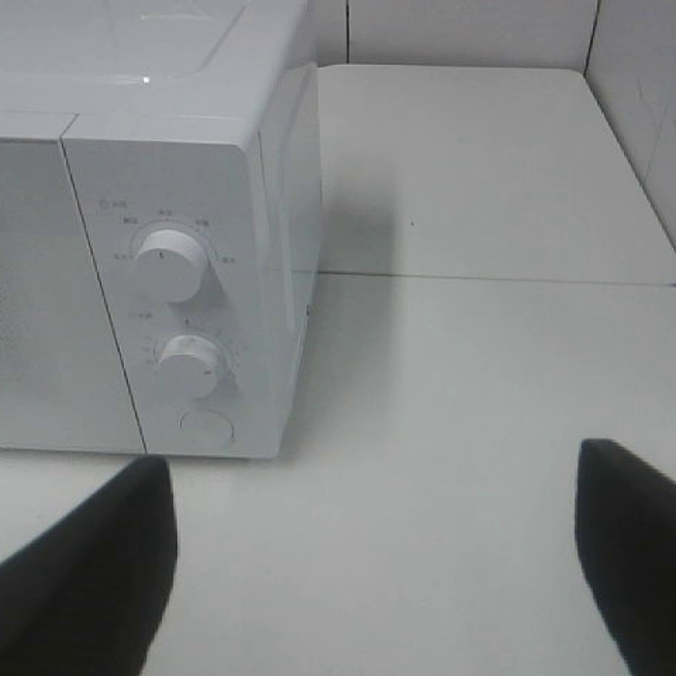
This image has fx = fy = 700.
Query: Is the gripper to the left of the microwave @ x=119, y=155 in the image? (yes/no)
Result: no
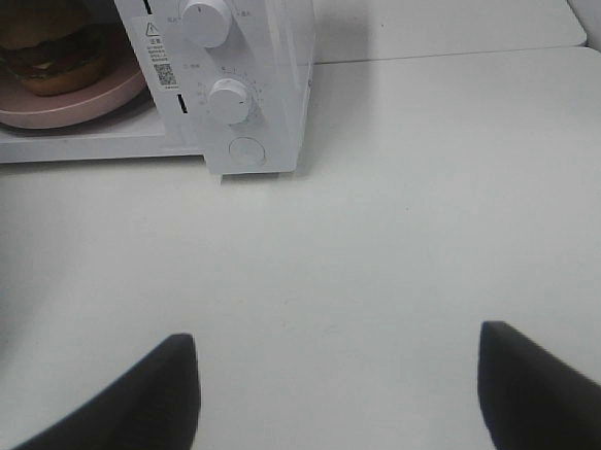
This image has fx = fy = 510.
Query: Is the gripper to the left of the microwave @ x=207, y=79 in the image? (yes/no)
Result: no
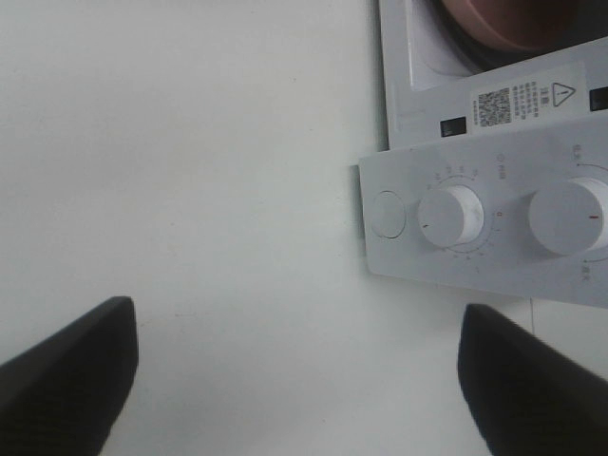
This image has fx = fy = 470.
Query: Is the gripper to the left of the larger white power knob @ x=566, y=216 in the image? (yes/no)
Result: yes
